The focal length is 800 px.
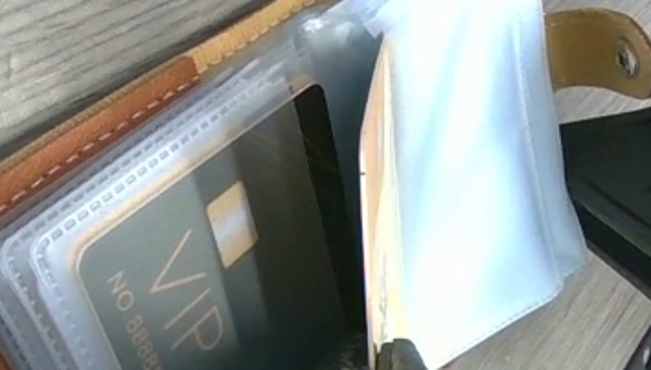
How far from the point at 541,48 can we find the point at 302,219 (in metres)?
0.08

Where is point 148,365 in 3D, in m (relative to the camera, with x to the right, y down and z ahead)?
(-0.025, 0.025, 0.112)

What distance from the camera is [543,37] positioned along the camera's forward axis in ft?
0.60

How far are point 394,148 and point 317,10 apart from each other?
0.03m

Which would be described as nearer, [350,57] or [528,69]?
[350,57]

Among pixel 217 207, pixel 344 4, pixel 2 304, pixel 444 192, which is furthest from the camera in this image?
pixel 444 192

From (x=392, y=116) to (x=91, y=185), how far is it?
0.213 ft

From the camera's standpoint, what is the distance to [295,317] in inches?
5.26

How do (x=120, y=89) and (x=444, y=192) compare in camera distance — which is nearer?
(x=120, y=89)

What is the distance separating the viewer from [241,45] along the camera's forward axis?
131mm

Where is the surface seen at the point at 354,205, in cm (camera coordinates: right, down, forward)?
(0.6, 0.4, 14.6)

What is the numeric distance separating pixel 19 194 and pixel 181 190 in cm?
2.2

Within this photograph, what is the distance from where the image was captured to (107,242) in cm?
10.6

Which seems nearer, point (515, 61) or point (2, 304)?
point (2, 304)

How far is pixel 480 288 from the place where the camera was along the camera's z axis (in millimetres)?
185

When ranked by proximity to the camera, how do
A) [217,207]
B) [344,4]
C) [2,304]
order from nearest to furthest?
[2,304]
[217,207]
[344,4]

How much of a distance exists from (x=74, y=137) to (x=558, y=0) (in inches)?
6.26

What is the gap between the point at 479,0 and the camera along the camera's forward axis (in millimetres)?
165

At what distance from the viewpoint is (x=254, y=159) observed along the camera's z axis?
0.414 feet

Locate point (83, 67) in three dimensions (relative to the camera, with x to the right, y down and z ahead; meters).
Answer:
(-0.033, -0.016, 0.113)

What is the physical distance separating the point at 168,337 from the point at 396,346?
0.04 meters

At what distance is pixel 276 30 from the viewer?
0.14 meters

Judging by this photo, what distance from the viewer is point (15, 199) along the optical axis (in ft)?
0.33
